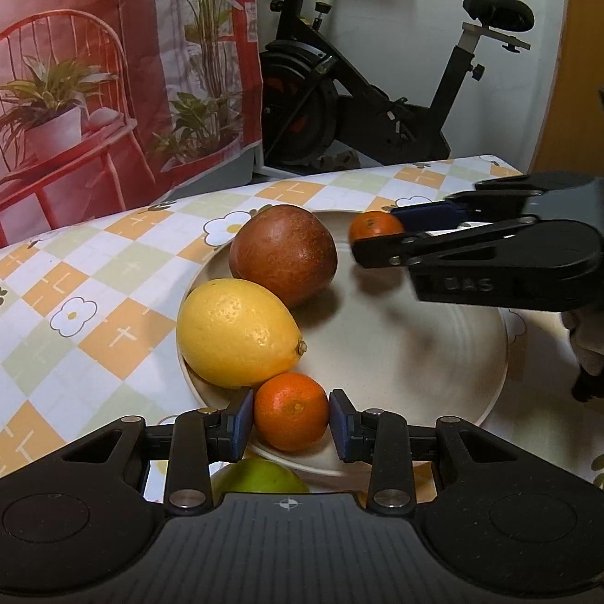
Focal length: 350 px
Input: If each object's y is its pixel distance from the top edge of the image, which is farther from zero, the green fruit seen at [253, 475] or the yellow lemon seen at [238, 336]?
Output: the green fruit
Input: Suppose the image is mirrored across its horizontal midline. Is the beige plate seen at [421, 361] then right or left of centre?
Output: right
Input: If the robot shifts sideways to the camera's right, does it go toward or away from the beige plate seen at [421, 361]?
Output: toward
